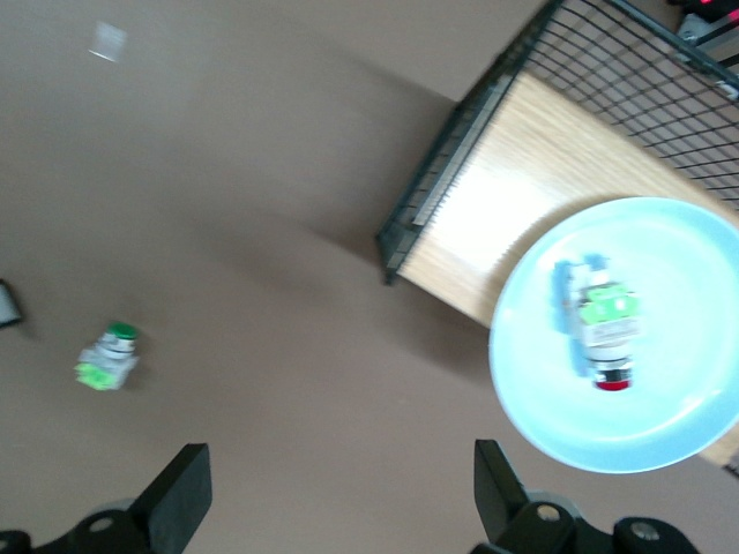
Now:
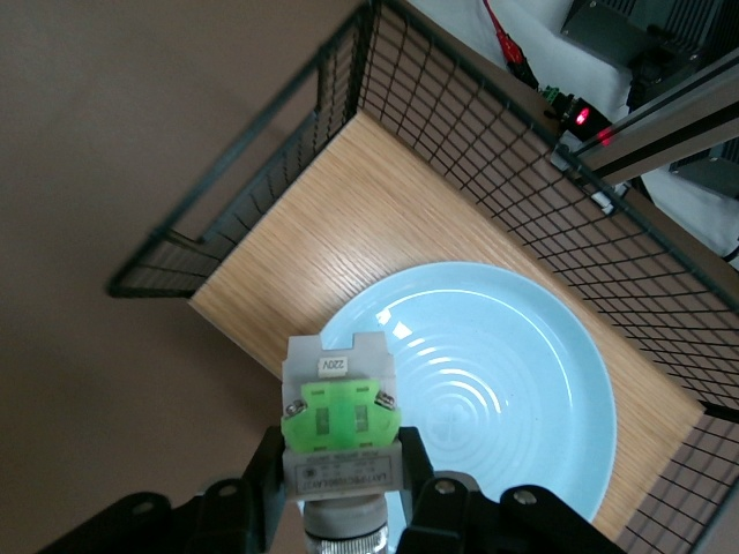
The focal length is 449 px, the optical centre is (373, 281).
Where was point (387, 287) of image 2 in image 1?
[561, 231]
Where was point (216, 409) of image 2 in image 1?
[378, 339]
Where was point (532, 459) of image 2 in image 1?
[692, 355]
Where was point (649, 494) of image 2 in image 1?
out of view
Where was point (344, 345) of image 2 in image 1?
[528, 284]
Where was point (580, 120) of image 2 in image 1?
[708, 1]
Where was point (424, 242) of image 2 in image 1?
[584, 182]
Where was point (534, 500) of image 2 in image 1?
on the gripper
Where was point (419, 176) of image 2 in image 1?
[575, 120]
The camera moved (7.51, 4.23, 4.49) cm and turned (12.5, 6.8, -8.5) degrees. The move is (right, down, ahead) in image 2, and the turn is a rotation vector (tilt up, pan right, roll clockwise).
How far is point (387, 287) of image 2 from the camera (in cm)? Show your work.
Same point in image 1: (561, 231)
Lens distortion: small
Corrected for the turn = (561, 231) rotated by (-12.5, -6.8, 8.5) degrees = (500, 353)
Disparity in x = 500 − 387 = 113 px
Pixels from centre = 500 − 373 = 127 px
Depth = (focal length × move right − pixels from centre × move ahead) / disparity = (449 × 7.51 − 127 × 4.49) / 113 = (3371.99 − 570.23) / 113 = 2801.76 / 113 = 24.8 cm
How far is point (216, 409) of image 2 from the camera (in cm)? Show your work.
Same point in image 1: (378, 339)
Lens distortion: small
Corrected for the turn = (378, 339) rotated by (-12.5, -6.8, 8.5) degrees = (307, 440)
Disparity in x = 307 − 216 = 91 px
Pixels from centre = 307 − 373 = -66 px
Depth = (focal length × move right − pixels from centre × move ahead) / disparity = (449 × 7.51 − (-66) × 4.49) / 91 = (3371.99 − (-296.34)) / 91 = 3668.33 / 91 = 40.3 cm
